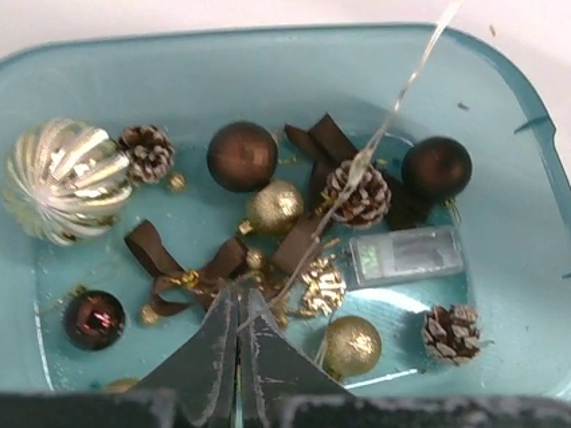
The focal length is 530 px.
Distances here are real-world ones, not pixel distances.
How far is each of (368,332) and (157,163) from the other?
0.173 metres

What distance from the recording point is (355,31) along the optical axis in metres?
0.342

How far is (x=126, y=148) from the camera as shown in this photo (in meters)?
0.339

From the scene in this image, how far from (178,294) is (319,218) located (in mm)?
105

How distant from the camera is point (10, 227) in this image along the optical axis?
298 millimetres

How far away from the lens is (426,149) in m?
0.373

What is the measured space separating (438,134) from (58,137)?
26.4cm

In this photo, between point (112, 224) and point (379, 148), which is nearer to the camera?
point (112, 224)

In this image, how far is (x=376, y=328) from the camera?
36.3cm

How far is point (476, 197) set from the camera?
1.272ft

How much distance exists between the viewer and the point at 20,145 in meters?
0.286

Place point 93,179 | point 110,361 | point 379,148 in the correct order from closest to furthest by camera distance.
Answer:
point 93,179, point 110,361, point 379,148

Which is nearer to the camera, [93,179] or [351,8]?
[93,179]

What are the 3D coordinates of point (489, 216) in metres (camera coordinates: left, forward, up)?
(-0.142, 0.377, -0.002)

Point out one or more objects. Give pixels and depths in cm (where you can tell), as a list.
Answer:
- thin fairy-light wire (395, 110)
- ribbed gold bauble (65, 179): 28.4 cm
- clear battery box (403, 256)
- tray (216, 40): 31.9 cm

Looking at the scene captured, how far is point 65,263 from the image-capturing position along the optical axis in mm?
329

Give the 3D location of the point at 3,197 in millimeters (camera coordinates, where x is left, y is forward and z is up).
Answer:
(162, 290, 9)

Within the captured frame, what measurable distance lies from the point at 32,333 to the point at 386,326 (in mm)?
230
